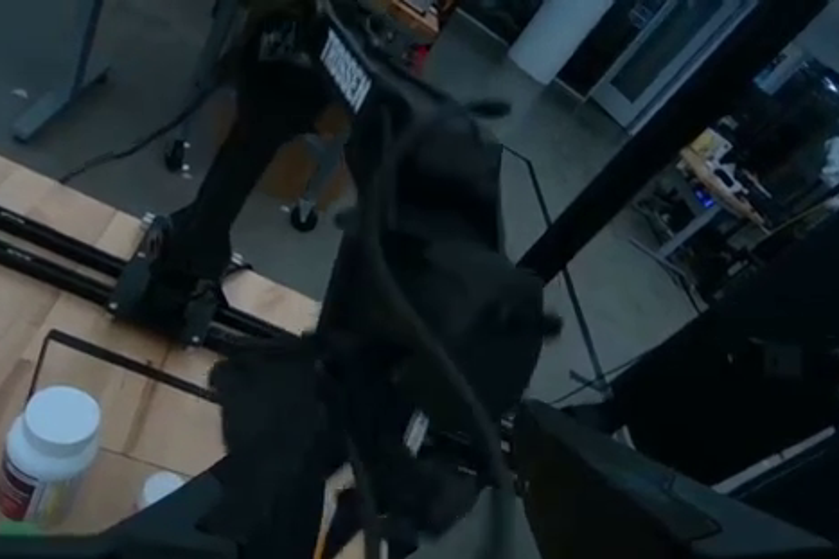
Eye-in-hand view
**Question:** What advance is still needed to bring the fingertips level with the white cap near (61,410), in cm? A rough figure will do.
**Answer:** 29 cm.

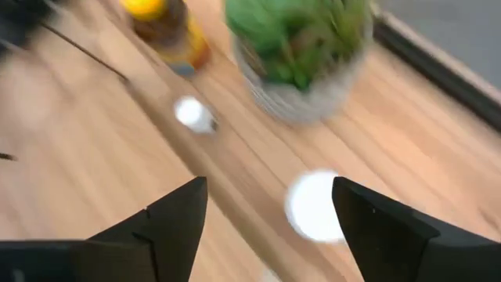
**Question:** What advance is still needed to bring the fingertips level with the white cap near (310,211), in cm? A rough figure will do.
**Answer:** 7 cm.

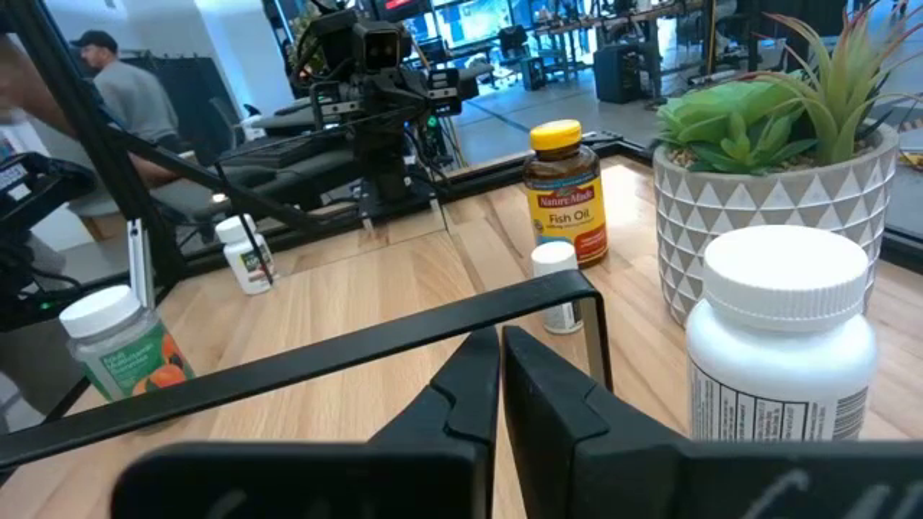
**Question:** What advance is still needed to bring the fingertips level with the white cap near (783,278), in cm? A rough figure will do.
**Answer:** 6 cm.

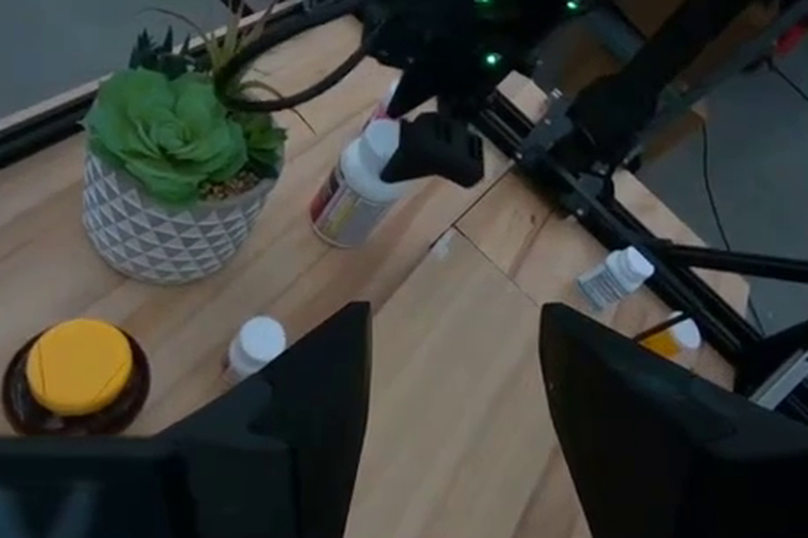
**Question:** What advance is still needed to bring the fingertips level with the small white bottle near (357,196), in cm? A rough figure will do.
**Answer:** 39 cm.

